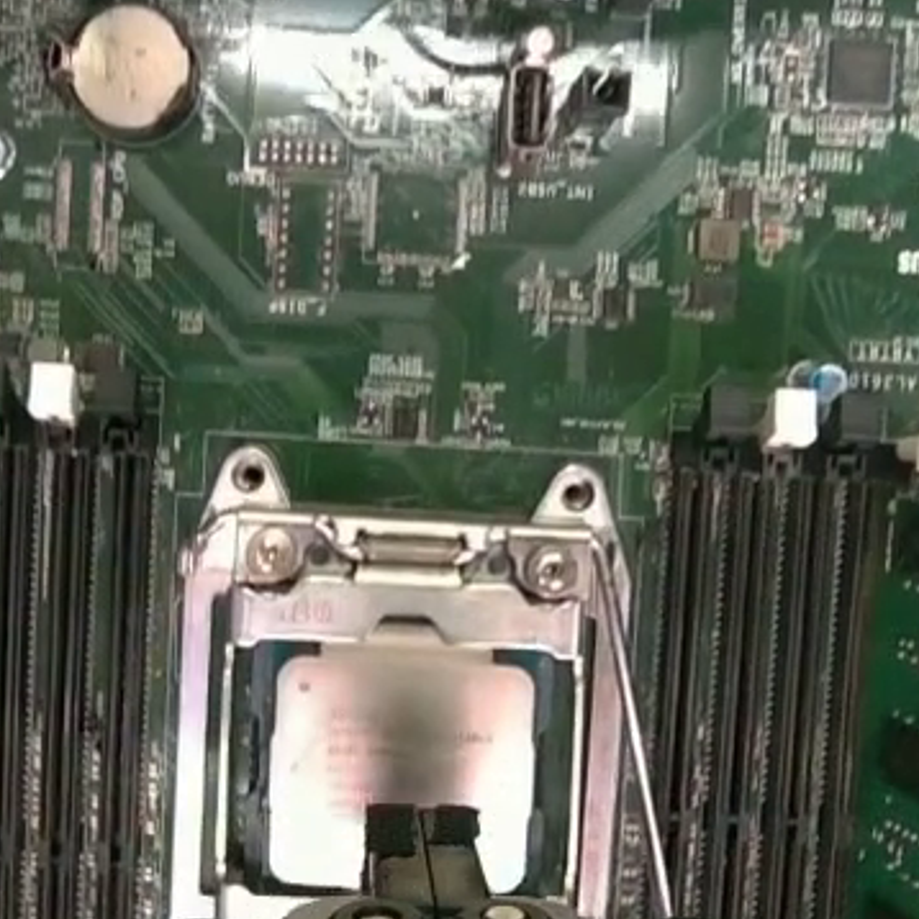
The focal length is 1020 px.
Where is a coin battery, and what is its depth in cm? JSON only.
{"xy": [129, 73], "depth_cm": 16.5}
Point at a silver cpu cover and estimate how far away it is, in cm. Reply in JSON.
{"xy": [399, 560], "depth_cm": 16.8}
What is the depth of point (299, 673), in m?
0.167
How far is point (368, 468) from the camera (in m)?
0.174
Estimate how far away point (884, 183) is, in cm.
17.2
